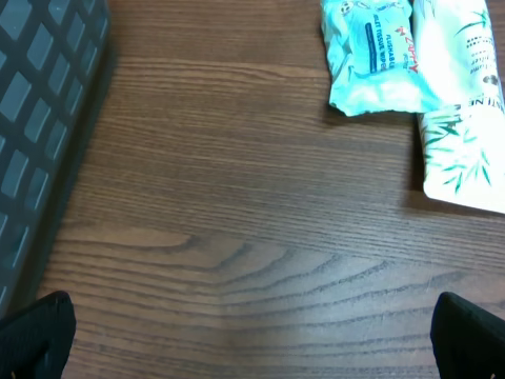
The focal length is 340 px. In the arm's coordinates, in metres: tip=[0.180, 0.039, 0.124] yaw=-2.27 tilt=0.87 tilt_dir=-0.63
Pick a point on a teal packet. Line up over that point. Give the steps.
Teal packet: pixel (380, 84)
Going straight down, the gripper lands at: (263, 327)
Gap right in the picture ≈ 0.086 m
Gap up in the picture ≈ 0.163 m
Picture right, in the arm's axes = (cos(yaw), sin(yaw)) = (cos(-2.27), sin(-2.27)) = (-0.644, -0.765)
Picture up, in the arm's axes = (-sin(yaw), cos(yaw)) = (0.765, -0.644)
Move = gap right × picture right + gap up × picture up = 0.086 × (-0.644, -0.765) + 0.163 × (0.765, -0.644) = (0.069, -0.171) m
Target = tip + move = (0.180, 0.039) + (0.069, -0.171) = (0.249, -0.132) m
Distance to move = √(0.069² + (-0.171)²) = 0.184 m
Lined up before moving (within 0.02 m)? 0.184 ≥ 0.02, so no
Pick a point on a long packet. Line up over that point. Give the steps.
Long packet: pixel (464, 131)
Going straight down, the gripper lands at: (263, 327)
Gap right in the picture ≈ 0.134 m
Gap up in the picture ≈ 0.119 m
Picture right, in the arm's axes = (cos(yaw), sin(yaw)) = (cos(-2.27), sin(-2.27)) = (-0.644, -0.765)
Picture up, in the arm's axes = (-sin(yaw), cos(yaw)) = (0.765, -0.644)
Move = gap right × picture right + gap up × picture up = 0.134 × (-0.644, -0.765) + 0.119 × (0.765, -0.644) = (0.005, -0.179) m
Target = tip + move = (0.180, 0.039) + (0.005, -0.179) = (0.185, -0.140) m
Distance to move = √(0.005² + (-0.179)²) = 0.179 m
Lined up before moving (within 0.02 m)? 0.179 ≥ 0.02, so no
